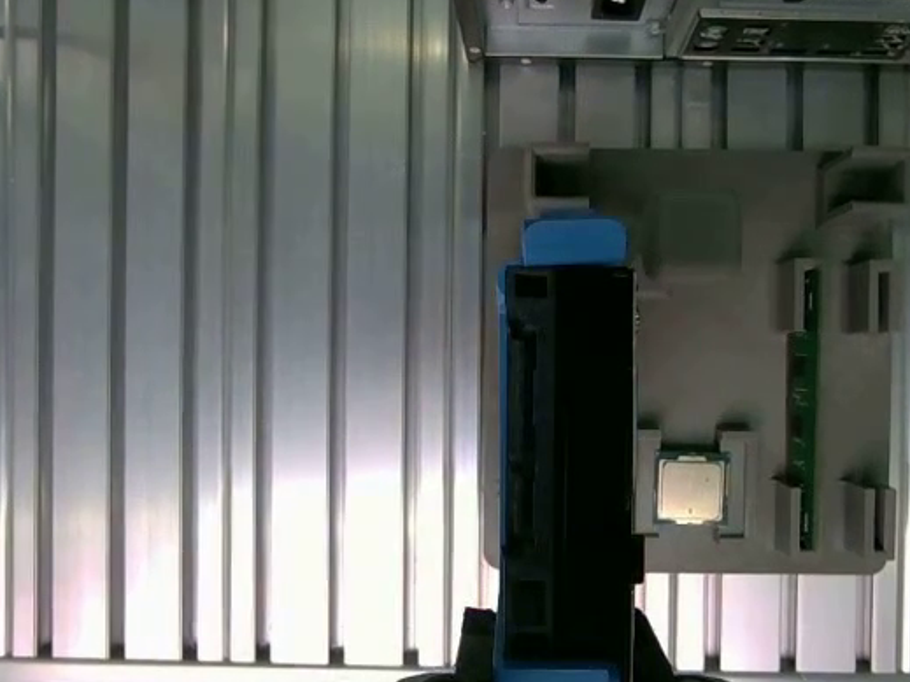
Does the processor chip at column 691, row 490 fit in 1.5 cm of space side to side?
no

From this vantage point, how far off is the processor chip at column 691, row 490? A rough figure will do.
34 cm

